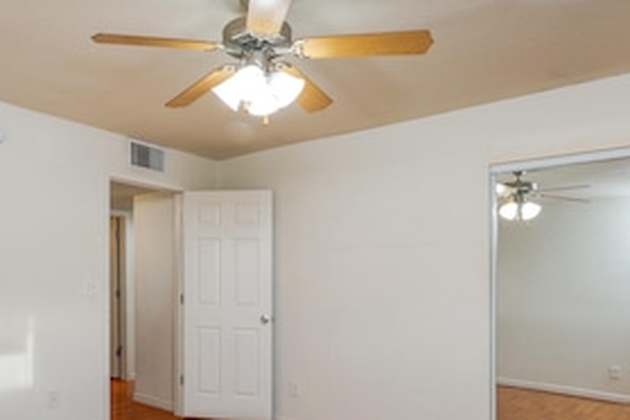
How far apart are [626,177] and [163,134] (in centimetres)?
316

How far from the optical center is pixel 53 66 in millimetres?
2885

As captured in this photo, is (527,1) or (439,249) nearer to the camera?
(527,1)

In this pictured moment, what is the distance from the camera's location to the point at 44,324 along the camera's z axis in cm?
352

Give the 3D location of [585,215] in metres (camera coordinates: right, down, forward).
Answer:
(1.58, 0.08, 3.47)

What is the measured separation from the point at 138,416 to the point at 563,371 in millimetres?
3435

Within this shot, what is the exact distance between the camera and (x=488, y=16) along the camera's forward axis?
263 centimetres

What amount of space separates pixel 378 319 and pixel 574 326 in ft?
4.17

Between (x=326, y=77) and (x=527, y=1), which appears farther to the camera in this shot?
(x=326, y=77)

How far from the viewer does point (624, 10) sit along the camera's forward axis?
8.71ft

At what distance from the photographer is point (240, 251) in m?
4.62

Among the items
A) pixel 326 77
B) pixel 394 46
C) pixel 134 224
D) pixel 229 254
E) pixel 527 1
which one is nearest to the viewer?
pixel 394 46

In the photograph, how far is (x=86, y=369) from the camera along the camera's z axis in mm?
3759

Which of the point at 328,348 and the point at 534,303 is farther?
the point at 328,348

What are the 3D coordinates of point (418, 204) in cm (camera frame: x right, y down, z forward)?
(70, 0, 399)

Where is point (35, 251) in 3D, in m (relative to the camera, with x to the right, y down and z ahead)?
(-2.06, 0.31, 3.53)

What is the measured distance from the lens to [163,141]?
4.45 metres

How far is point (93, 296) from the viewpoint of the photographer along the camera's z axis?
388 cm

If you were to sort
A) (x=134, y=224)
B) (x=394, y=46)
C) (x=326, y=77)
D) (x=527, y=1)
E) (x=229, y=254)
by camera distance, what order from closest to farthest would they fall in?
(x=394, y=46) → (x=527, y=1) → (x=326, y=77) → (x=229, y=254) → (x=134, y=224)

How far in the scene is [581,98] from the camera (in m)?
3.52

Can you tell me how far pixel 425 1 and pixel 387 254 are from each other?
6.66 feet

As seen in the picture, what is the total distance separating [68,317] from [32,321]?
29 centimetres

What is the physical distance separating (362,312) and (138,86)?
2.32 m
